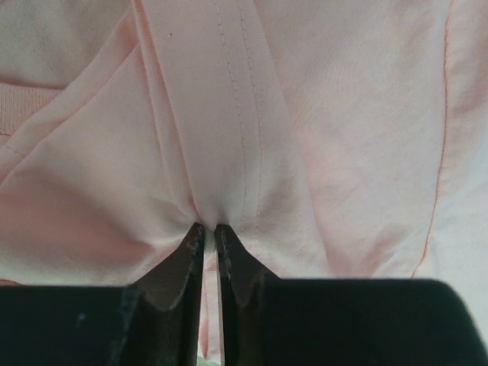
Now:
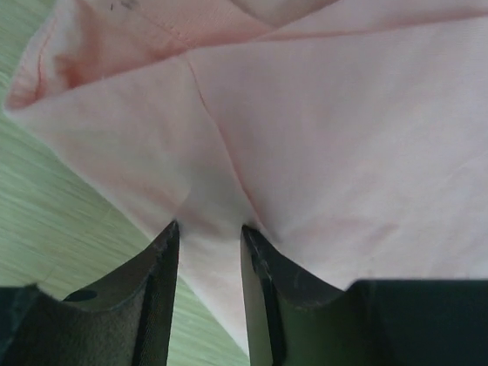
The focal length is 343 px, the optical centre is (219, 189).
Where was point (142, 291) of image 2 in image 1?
on the gripper
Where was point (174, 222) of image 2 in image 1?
moved
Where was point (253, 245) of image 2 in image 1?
on the gripper
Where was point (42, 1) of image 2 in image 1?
out of view
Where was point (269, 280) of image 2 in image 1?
on the gripper
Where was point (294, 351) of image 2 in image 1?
on the gripper
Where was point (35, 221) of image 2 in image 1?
out of view
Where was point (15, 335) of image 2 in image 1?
on the gripper
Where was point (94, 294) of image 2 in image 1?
on the gripper
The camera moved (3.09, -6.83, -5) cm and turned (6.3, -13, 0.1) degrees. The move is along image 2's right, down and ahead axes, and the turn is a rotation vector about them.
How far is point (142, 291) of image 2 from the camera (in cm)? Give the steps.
In image 1: it moves with the camera, so can't triangulate
Estimated depth ≈ 7.8 cm
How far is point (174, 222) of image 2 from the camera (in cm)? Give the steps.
In image 1: it moved, so can't triangulate
Estimated depth ≈ 14.7 cm
